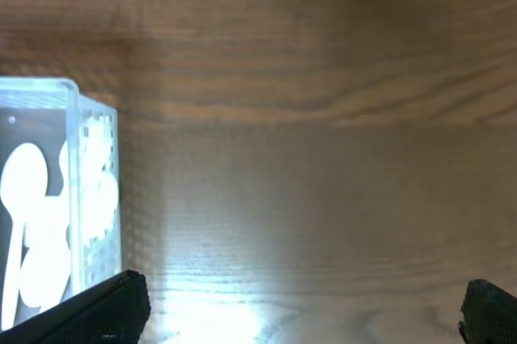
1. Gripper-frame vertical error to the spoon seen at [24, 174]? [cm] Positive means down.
6.3
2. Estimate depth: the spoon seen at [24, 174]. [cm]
31.6
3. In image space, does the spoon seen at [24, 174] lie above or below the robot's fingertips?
above
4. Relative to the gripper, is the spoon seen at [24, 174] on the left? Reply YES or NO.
YES
